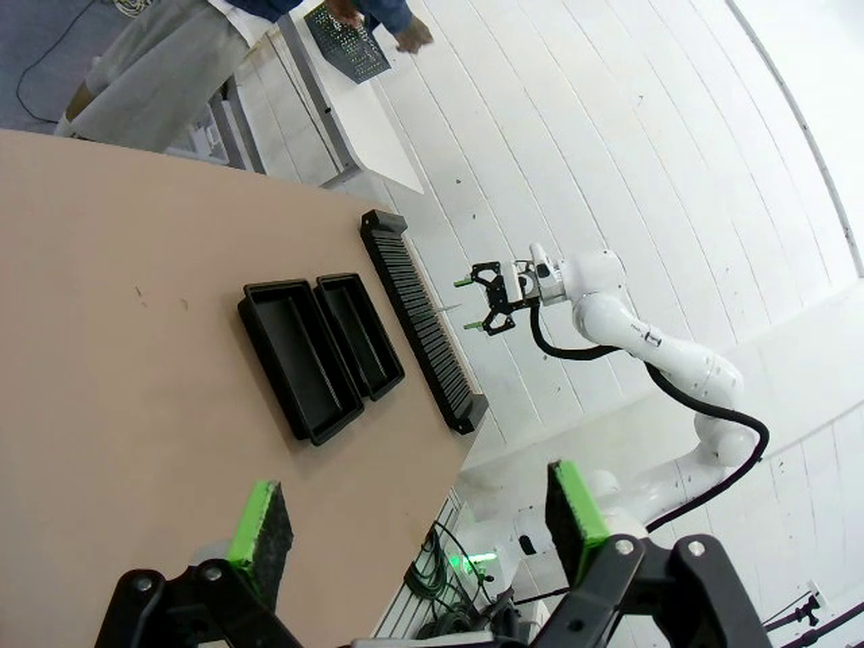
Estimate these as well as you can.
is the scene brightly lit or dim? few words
Brightly lit
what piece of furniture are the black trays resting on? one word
Table
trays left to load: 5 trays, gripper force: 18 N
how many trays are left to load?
There are 5 trays left to load.
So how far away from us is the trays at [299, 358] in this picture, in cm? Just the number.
58.6
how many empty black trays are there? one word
Two
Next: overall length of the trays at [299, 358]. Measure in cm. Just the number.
19.2
